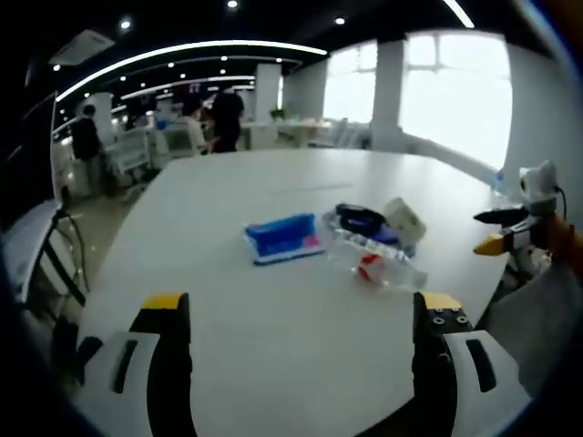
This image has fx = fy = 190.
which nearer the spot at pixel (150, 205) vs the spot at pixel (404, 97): spot at pixel (150, 205)
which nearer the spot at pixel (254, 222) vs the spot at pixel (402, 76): spot at pixel (254, 222)
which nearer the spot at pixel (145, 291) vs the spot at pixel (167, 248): spot at pixel (145, 291)
